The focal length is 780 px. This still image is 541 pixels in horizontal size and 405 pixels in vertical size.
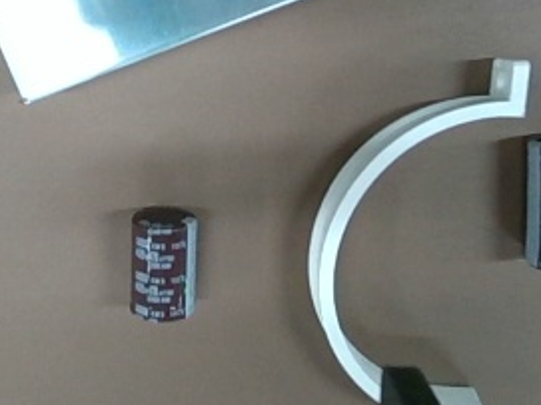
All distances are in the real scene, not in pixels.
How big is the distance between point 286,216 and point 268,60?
7.7 cm

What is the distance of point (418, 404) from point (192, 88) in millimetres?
239

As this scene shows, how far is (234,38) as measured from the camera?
1.148 feet

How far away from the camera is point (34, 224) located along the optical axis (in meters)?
0.362

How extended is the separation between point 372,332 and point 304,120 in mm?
117

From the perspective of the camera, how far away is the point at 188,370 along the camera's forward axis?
39.8cm

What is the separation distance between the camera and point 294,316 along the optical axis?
15.69 inches

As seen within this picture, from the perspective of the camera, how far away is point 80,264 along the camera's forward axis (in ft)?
1.219

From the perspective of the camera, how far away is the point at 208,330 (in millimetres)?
393

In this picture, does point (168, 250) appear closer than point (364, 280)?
Yes

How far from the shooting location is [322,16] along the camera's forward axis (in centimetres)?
35.4

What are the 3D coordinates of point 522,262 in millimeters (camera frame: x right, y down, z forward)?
(126, 29, 410)

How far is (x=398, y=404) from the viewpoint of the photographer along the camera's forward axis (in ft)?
0.468

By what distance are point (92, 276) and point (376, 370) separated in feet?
0.497

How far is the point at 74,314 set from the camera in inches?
14.92

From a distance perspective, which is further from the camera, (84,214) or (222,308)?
(222,308)

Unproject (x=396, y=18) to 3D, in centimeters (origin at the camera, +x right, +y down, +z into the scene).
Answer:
(5.8, -8.6, 36.0)

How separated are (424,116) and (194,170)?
0.110m

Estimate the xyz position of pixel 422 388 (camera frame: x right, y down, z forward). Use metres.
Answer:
(0.027, 0.033, 0.147)

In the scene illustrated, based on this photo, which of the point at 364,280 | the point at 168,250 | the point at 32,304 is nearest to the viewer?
the point at 168,250

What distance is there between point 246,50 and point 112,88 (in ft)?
0.210

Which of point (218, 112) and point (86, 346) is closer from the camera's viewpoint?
point (218, 112)

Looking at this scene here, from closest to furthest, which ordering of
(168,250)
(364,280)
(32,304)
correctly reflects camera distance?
(168,250)
(32,304)
(364,280)
